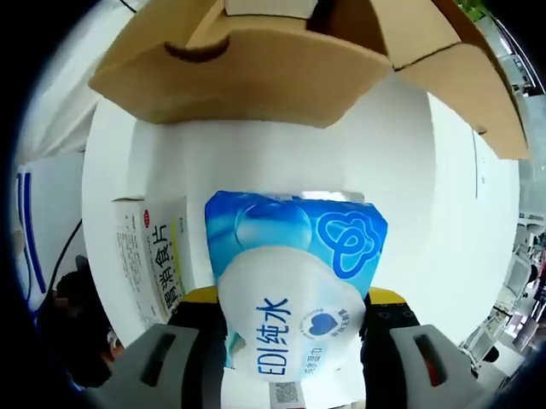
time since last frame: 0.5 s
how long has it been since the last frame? 0.5 s
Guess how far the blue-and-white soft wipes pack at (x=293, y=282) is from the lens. It's 6.3 centimetres away.
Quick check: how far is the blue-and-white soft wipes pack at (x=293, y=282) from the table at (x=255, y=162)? Best guess: 9.9 centimetres.
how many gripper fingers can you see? two fingers
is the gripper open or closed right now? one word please open
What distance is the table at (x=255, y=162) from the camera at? It's about 13.5 centimetres away.
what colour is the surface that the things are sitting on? white
